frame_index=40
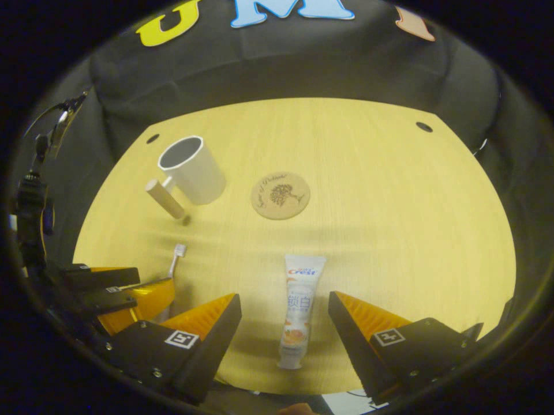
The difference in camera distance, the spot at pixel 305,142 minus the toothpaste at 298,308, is 18.4 centimetres.
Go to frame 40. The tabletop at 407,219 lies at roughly 21.7 centimetres from the camera.
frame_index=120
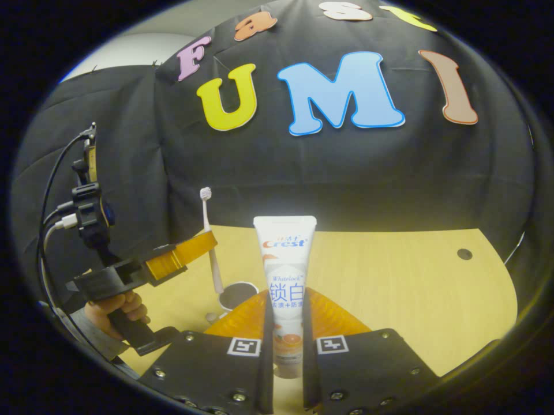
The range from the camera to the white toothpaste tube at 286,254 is 11.4 centimetres.
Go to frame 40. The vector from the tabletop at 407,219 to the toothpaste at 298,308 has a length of 20.1 centimetres.
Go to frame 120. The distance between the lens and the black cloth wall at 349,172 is 49.2 centimetres.
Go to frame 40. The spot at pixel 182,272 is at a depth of 21.8 centimetres.
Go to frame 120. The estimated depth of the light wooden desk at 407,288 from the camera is 27.6 centimetres.
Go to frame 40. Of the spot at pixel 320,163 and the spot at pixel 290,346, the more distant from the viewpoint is the spot at pixel 320,163.
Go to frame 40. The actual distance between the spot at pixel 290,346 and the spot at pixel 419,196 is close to 29.4 centimetres.
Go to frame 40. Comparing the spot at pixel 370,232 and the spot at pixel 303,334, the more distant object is the spot at pixel 370,232.
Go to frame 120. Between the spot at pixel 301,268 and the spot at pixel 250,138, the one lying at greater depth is the spot at pixel 250,138.
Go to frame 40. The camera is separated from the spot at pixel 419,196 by 23.3 centimetres.
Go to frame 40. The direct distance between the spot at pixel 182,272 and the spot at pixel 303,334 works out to 18.0 centimetres.
